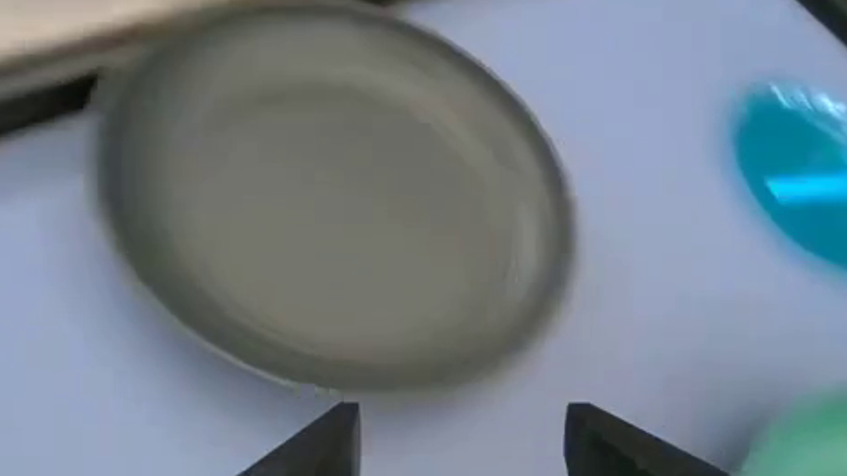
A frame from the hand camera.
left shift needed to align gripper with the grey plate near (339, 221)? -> Yes
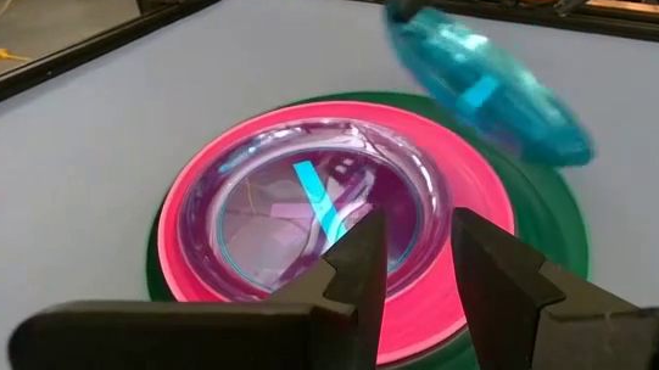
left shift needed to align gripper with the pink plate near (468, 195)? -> No
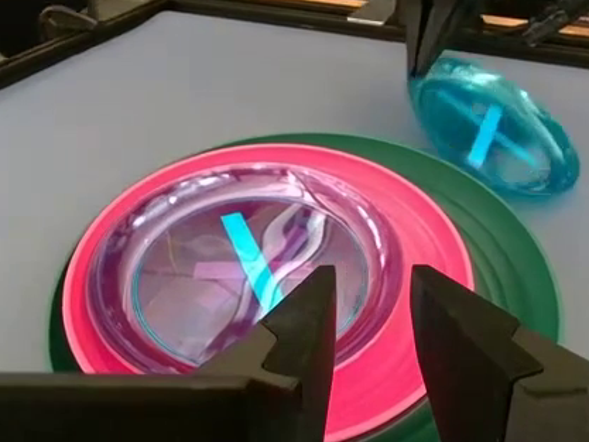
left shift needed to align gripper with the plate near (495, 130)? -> No
